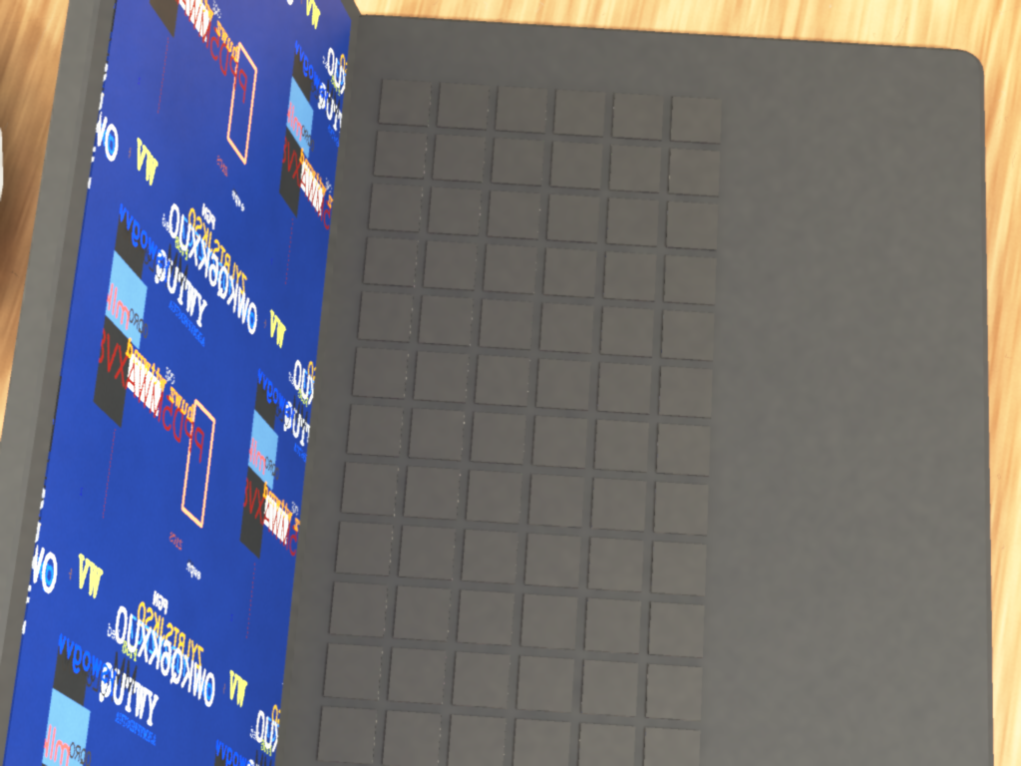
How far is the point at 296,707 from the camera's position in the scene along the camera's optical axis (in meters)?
0.658

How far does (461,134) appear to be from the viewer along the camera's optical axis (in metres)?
0.727

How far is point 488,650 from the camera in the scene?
0.665 meters

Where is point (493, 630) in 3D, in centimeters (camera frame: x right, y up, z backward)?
(-0.5, -7.4, -66.6)

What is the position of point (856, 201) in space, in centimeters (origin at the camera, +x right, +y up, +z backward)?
(11.1, 5.8, -71.9)

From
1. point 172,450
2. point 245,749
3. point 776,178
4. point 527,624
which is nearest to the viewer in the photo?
point 172,450

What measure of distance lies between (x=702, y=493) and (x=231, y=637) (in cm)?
15.7

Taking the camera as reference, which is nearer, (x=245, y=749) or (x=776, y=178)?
(x=245, y=749)

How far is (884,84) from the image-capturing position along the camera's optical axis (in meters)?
0.734

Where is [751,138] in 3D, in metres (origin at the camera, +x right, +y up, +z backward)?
(0.078, 0.080, -0.727)

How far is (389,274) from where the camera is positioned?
0.708 meters

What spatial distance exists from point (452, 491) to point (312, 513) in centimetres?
4.3

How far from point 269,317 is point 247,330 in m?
0.020

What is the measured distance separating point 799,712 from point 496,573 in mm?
99

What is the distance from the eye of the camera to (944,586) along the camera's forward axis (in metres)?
0.673

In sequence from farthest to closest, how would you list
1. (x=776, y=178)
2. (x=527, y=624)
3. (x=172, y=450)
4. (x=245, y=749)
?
(x=776, y=178) > (x=527, y=624) > (x=245, y=749) > (x=172, y=450)

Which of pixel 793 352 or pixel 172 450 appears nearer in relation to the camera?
pixel 172 450

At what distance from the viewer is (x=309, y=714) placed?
2.157 ft

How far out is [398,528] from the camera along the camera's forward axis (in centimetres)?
67.8

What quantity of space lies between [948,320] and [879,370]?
1.11 inches

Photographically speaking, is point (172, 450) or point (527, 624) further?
point (527, 624)

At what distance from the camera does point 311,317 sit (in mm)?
685

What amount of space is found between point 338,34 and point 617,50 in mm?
93
